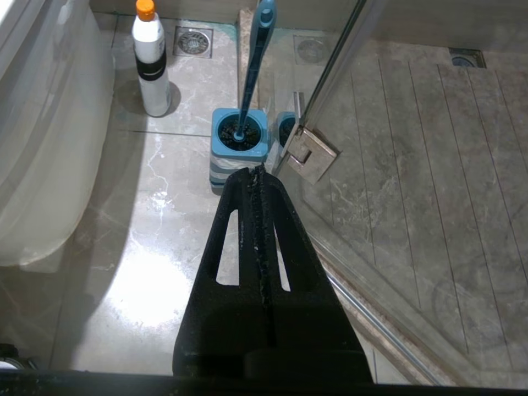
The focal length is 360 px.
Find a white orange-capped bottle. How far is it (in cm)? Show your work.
Position in the image: (150, 58)
Edge pixels: (136, 60), (166, 56)
Size in the image = √((166 - 136)² + (60 - 56)²) = 30 px
Physical size ≈ 5.8 cm
Depth = focal length × physical size / size in the image = 360 × 5.8 / 30 = 69.6 cm
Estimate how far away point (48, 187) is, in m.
0.590
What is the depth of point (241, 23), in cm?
89.0
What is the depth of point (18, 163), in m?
0.454
